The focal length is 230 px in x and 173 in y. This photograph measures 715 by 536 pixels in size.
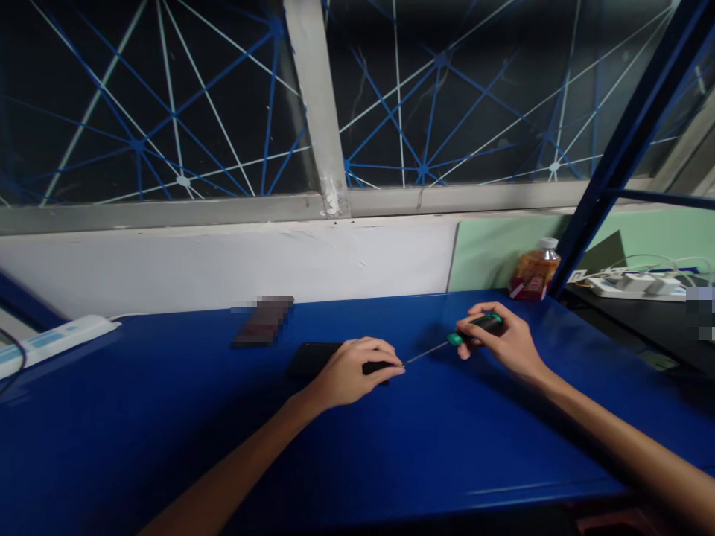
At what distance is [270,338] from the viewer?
0.436 meters

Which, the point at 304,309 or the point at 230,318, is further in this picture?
the point at 304,309

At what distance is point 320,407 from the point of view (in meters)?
0.264

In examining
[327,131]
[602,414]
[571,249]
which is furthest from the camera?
[571,249]

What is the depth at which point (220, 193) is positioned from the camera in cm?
48.4

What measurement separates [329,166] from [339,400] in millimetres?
478

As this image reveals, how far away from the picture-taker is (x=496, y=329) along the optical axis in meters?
0.288

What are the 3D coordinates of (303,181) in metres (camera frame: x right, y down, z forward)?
(-0.106, -0.230, 0.465)

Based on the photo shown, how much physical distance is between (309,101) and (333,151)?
95mm

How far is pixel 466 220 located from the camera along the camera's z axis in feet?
1.447

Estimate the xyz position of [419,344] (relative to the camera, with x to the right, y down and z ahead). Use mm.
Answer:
(114, 181, 408)

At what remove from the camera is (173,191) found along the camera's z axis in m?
0.490

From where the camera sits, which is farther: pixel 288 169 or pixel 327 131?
pixel 288 169

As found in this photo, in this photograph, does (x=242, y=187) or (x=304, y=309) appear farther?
(x=304, y=309)

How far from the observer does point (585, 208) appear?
0.383 m

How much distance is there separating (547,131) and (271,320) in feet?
2.448

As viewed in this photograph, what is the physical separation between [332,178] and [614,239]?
107.1 centimetres

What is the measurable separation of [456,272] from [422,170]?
30.9cm

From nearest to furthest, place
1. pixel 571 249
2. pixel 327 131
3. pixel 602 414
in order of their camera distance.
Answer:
pixel 602 414
pixel 327 131
pixel 571 249

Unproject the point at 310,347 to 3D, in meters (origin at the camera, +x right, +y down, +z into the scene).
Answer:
(-0.077, 0.175, 0.402)

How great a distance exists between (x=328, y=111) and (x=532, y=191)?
0.492 meters

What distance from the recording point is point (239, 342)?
0.434m

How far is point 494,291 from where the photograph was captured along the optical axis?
54.1 cm
